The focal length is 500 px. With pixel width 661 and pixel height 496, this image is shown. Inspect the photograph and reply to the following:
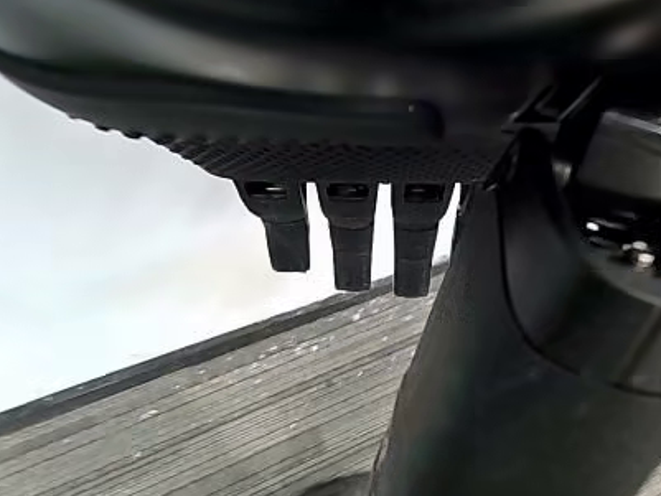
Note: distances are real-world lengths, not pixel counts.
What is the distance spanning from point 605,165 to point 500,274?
0.79 inches

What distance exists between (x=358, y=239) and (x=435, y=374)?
0.062 m

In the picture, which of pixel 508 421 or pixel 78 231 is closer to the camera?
pixel 508 421

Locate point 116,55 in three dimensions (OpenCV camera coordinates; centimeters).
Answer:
(-2.4, -2.2, 6.0)

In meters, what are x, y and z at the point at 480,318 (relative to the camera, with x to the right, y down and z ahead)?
(0.023, 0.011, 0.074)

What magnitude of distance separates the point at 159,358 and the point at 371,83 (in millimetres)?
561

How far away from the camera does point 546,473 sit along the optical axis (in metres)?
0.076

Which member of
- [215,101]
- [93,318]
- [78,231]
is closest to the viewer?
[215,101]

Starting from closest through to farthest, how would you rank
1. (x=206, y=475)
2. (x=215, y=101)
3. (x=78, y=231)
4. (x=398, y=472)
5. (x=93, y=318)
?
(x=215, y=101), (x=398, y=472), (x=78, y=231), (x=93, y=318), (x=206, y=475)

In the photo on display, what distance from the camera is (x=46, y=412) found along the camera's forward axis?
549 mm

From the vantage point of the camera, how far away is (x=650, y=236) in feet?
0.199

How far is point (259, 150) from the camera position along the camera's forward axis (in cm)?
8.1

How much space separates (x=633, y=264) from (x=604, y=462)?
3.3 cm

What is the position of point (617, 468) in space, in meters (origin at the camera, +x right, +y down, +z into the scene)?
(0.044, 0.034, 0.071)

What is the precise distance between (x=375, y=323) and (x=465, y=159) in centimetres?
53.7

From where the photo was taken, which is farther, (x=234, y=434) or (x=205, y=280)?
(x=234, y=434)

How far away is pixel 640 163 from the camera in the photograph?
0.185 feet

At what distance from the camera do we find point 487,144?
6.7 cm

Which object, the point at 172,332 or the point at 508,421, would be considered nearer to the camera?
the point at 508,421

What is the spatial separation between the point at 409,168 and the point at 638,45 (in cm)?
3.8

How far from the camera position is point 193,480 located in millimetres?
558

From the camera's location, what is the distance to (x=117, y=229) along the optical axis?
386 mm

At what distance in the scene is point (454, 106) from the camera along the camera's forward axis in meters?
0.060
